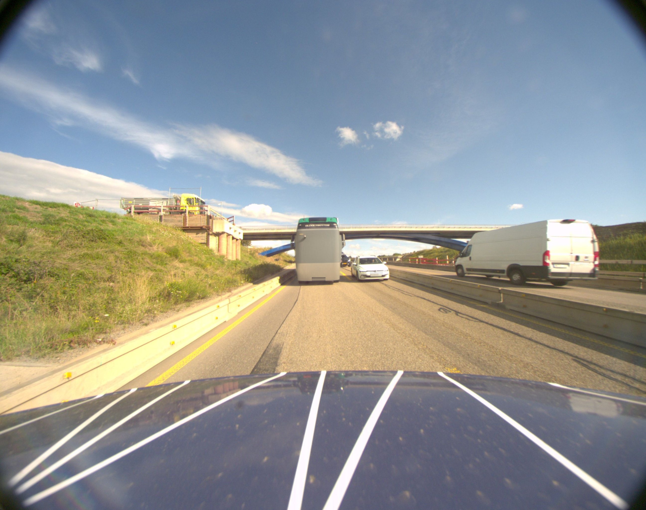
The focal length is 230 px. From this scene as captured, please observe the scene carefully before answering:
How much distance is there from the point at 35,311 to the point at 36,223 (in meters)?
11.2

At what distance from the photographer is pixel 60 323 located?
4679mm

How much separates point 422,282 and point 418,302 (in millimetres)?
3594

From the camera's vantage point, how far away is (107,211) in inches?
704

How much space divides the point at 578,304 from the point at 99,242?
21.1m

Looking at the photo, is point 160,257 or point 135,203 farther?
point 135,203

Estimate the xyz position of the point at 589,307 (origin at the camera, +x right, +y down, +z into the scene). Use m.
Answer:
(7.28, 1.38, 6.23)

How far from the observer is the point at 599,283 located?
7.02 m

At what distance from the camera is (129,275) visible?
423 inches

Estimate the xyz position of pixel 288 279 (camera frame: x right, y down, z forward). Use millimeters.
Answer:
(-2461, 1495, 15739)

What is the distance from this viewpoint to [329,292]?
33.8 ft

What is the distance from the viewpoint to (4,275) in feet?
22.4

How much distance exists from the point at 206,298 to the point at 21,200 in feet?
51.4

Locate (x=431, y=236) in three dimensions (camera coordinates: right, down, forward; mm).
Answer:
(26276, -5244, 55544)

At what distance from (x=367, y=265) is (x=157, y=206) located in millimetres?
23837

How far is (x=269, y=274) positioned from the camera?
20.2 meters

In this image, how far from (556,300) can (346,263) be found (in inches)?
918

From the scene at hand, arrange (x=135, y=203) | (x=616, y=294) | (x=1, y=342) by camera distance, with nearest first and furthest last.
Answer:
(x=1, y=342), (x=616, y=294), (x=135, y=203)

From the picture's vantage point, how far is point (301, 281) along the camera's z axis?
466 inches

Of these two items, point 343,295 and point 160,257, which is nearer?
point 343,295

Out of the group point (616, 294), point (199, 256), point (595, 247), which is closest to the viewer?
point (595, 247)

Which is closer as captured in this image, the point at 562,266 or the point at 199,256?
the point at 562,266

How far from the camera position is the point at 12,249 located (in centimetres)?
910
